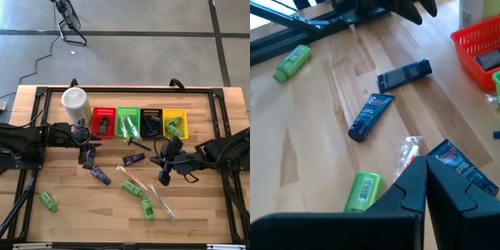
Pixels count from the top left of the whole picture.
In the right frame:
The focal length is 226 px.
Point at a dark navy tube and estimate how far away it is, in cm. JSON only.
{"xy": [464, 167], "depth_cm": 28.6}
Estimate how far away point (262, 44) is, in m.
0.543
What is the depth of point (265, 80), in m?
0.488
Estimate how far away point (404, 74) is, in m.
0.402
